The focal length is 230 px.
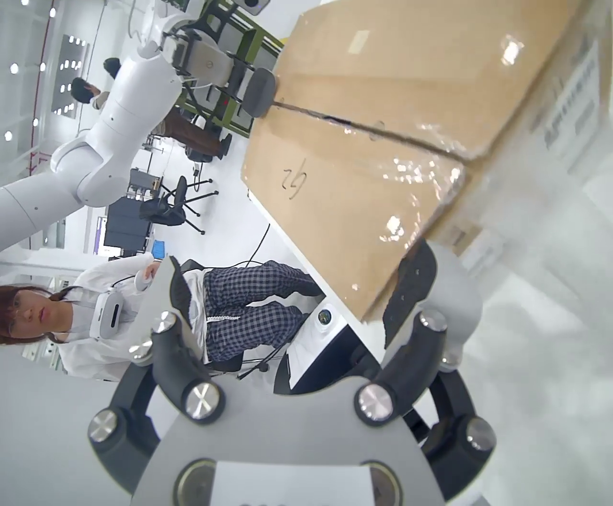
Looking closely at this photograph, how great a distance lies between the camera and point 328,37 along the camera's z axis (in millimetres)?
218

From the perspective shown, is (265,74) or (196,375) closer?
(196,375)

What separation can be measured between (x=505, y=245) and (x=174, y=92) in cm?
52.5

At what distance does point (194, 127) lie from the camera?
2.46 m

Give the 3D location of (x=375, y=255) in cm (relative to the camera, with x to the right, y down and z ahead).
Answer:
(5.4, 0.6, 15.4)

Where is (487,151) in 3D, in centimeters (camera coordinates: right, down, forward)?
(9.8, -4.9, 10.8)

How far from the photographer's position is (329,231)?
0.636ft

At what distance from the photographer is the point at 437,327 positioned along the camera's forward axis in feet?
0.22

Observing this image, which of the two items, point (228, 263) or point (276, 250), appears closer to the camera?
point (276, 250)

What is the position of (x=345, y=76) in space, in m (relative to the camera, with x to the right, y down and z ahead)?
(0.045, -0.153, 0.198)

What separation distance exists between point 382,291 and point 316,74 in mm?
226

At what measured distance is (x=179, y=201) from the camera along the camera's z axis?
259.3 cm

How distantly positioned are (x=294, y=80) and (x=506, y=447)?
1.472 feet

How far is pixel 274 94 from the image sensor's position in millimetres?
295

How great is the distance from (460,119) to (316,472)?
0.545 ft

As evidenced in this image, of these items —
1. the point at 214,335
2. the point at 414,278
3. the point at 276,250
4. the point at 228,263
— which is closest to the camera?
the point at 414,278

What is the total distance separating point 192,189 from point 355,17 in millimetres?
3470

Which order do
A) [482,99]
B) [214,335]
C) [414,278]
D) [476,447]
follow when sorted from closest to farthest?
[476,447], [414,278], [482,99], [214,335]

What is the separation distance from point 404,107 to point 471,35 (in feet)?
0.17

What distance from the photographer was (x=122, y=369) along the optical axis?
79.1 centimetres

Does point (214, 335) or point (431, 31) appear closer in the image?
point (431, 31)

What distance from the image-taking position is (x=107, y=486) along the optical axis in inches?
8.13

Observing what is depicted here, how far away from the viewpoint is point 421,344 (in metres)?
0.07
